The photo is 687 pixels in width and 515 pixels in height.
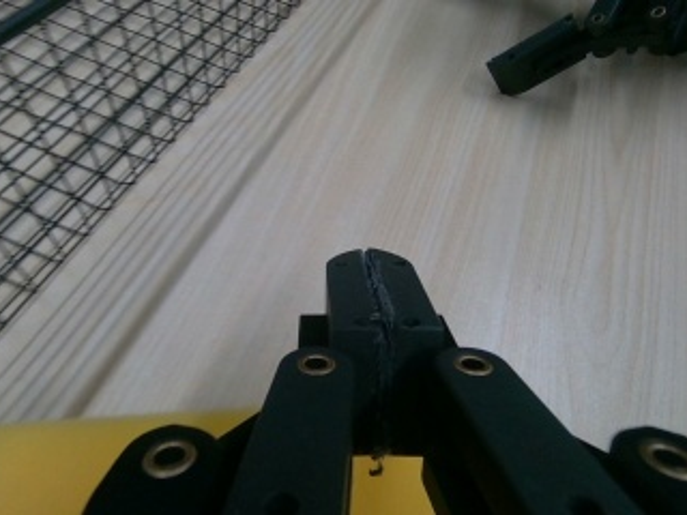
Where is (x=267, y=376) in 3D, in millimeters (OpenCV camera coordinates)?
(-24, 38, 148)

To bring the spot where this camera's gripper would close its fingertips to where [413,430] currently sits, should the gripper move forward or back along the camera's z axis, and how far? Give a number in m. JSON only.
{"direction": "back", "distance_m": 0.034}

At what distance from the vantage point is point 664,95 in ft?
0.872

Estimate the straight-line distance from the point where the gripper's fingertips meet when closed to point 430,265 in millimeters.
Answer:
73

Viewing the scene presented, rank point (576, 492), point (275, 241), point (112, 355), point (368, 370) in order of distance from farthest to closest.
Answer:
point (275, 241) > point (112, 355) > point (368, 370) > point (576, 492)

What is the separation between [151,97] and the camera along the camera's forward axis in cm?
20.2

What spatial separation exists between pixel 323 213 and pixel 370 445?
0.118 metres

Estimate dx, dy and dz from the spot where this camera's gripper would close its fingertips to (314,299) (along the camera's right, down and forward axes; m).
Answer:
(-0.015, 0.007, 0.051)

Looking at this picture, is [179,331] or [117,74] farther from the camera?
[117,74]

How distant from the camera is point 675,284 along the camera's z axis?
195mm

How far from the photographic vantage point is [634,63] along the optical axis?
27.9 cm

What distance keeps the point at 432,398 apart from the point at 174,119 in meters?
0.172

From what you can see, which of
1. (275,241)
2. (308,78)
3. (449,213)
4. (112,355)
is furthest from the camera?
(308,78)

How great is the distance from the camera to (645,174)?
0.749ft

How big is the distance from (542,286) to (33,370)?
7.05 inches

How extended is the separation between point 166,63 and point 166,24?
0.094 feet

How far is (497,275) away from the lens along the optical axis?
183mm

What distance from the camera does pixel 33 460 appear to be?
12.3 cm

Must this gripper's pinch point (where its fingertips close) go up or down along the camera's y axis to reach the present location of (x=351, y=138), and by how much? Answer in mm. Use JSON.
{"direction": "up", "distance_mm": 61}

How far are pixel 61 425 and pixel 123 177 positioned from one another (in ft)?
0.308

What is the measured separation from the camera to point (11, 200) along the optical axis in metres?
0.165

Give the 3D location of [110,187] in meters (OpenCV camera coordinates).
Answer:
(-0.089, -0.027, 0.175)

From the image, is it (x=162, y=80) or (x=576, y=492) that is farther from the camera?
(x=162, y=80)

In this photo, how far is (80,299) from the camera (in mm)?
151

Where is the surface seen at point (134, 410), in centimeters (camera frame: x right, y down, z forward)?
(-6.2, 4.6, 13.6)

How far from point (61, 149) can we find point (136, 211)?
0.145 ft

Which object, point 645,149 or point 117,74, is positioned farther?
point 645,149
